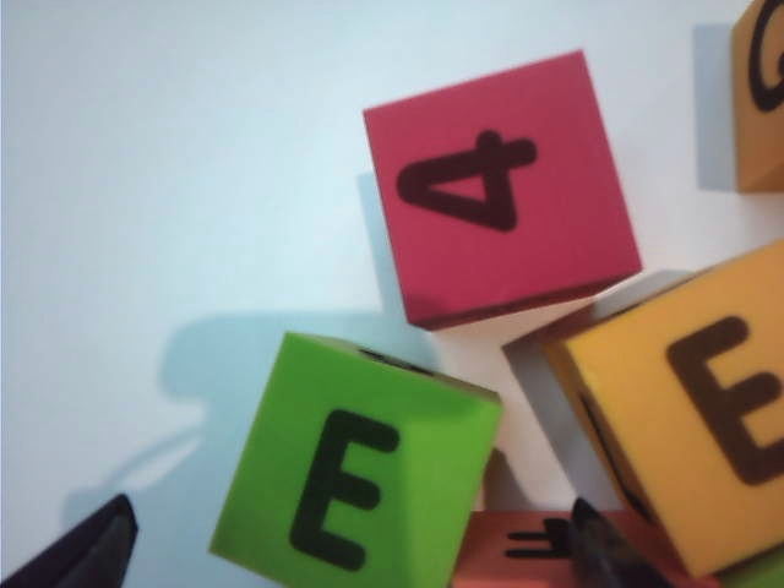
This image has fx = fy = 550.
Q: fingertips—the pink block at (485, 566) distance? Answer in inches.
A: ~1.6 inches.
Q: Before grasping the green block at (747, 570), what lateral and vertical alignment move is needed? Answer in inches.
A: Right 3.0 inches, down 0.7 inches.
Q: From this vantage point, how far off is the green block at (747, 570)? Answer in inches.
A: ~4.2 inches.
